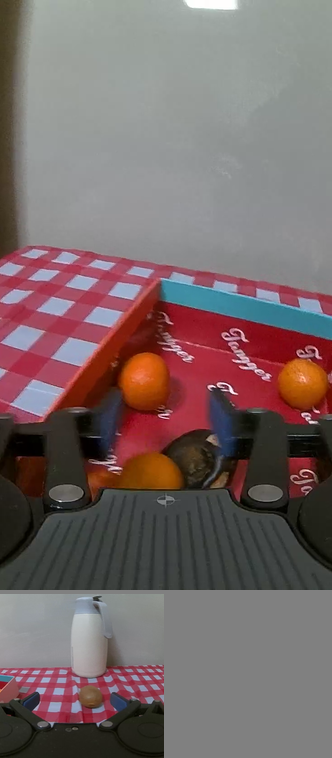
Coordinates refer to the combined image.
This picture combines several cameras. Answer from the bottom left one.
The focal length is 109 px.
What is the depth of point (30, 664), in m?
0.489
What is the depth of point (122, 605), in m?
0.374
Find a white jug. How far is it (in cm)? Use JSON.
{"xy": [89, 638], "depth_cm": 30.4}
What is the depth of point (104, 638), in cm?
31.3
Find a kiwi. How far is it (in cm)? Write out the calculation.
Location: (90, 698)
Opposite edges: (78, 696), (102, 696)
Size in pixels = 102 - 78 = 24 px
Physical size ≈ 5.3 cm
Depth = focal length * physical size / size in pixels = 109 * 5.3 / 24 = 24.1 cm
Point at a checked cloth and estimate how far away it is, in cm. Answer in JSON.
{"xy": [143, 682], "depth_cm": 31.1}
